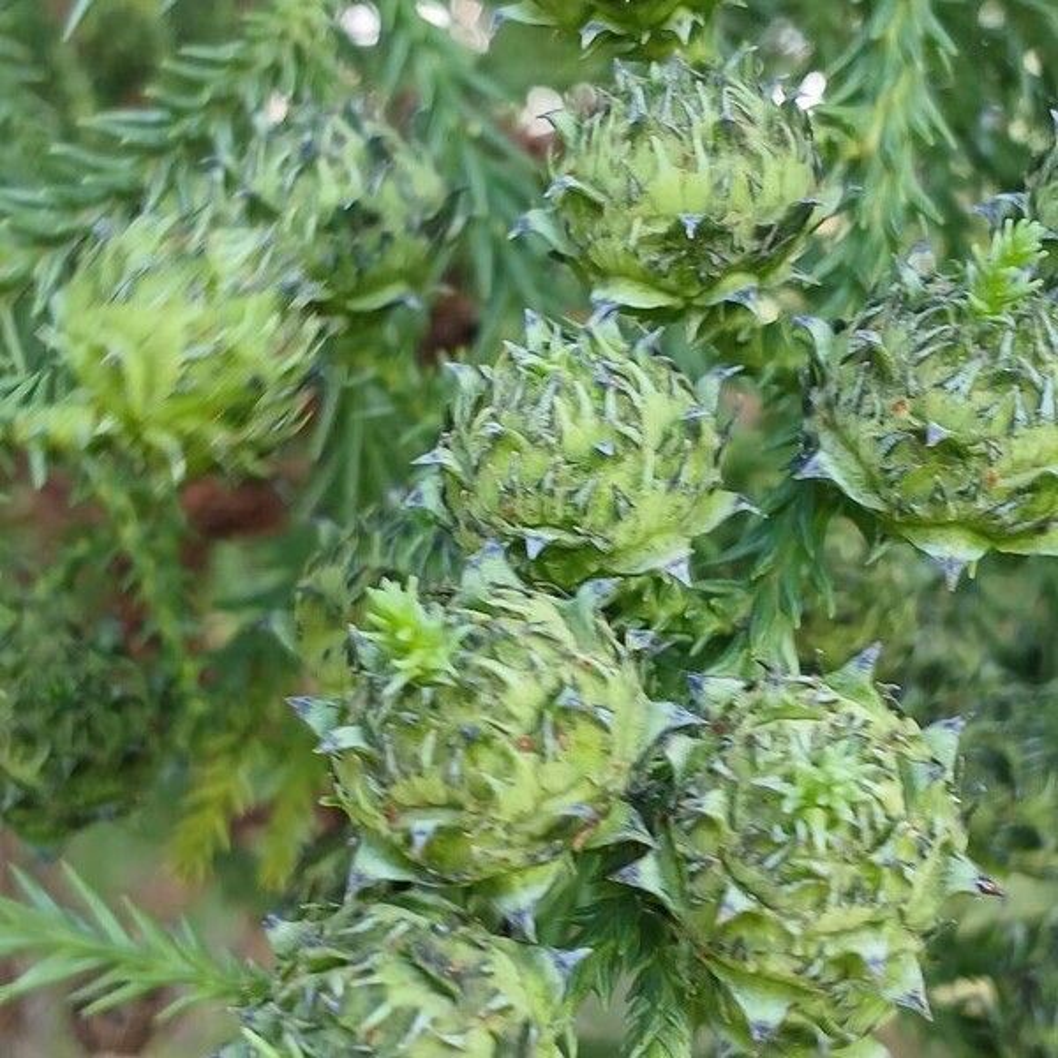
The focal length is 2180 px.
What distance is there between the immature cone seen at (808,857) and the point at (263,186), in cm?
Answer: Approximately 6.7 centimetres.
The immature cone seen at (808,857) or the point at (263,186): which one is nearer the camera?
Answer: The immature cone seen at (808,857).
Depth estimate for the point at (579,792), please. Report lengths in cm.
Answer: Approximately 12.9 centimetres.
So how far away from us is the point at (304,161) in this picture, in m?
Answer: Approximately 0.164 metres.
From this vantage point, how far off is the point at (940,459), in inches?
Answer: Approximately 5.5 inches.
